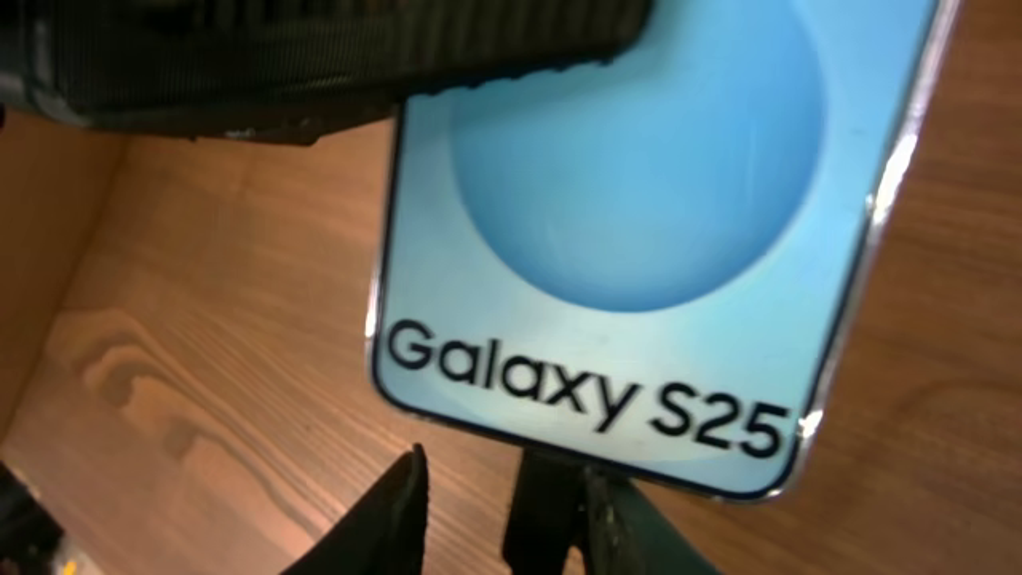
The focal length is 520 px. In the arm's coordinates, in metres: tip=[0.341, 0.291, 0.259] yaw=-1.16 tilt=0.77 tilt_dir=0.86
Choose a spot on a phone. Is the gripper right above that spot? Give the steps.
Phone: pixel (644, 198)
Going straight down, the gripper lands at: (515, 473)
Error right in the picture ≈ 0.030 m
Error up in the picture ≈ 0.042 m
Picture right, in the arm's axes = (cos(yaw), sin(yaw)) = (cos(-1.16), sin(-1.16)) = (0.399, -0.917)
Picture up, in the arm's axes = (-sin(yaw), cos(yaw)) = (0.917, 0.399)
Move = error right * picture right + error up * picture up = 0.030 * (0.399, -0.917) + 0.042 * (0.917, 0.399) = (0.050, -0.011) m
Target = tip + move = (0.341, 0.291) + (0.050, -0.011) = (0.391, 0.280) m
Distance to move = sqrt(0.050^2 + (-0.011)^2) = 0.051 m
Lined up (within 0.02 m)? 0.051 >= 0.02, so no
